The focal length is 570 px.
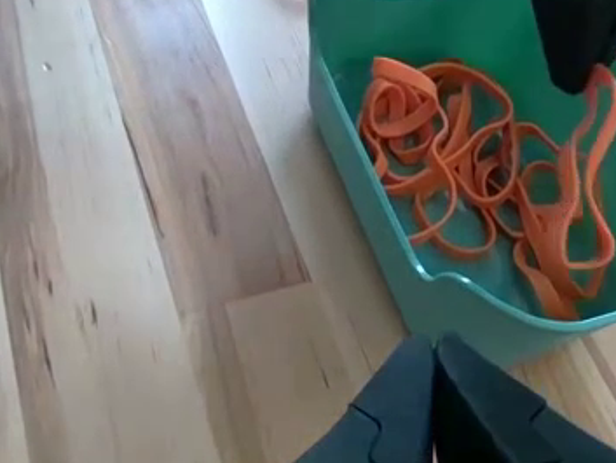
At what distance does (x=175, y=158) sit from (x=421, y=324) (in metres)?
0.105

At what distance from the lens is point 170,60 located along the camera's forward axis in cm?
23.4

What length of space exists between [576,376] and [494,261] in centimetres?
5.0

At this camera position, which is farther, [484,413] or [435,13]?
[435,13]

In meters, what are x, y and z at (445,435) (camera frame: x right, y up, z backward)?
(0.021, -0.031, -0.083)

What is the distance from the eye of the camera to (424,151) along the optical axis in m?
0.213

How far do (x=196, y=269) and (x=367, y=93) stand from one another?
0.091 meters

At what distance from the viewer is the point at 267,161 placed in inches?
8.45

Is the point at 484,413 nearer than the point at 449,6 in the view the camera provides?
Yes

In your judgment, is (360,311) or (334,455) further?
(360,311)

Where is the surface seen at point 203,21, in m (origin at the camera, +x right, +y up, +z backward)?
(-0.042, 0.087, -0.249)

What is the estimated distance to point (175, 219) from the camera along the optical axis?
0.195 m

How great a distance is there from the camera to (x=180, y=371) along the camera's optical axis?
168 millimetres

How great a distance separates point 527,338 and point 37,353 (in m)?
0.132

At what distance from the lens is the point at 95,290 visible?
0.178 metres

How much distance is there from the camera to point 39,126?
207mm

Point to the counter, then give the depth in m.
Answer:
(25, 208), 0.189 m

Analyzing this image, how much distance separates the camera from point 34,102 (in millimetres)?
212
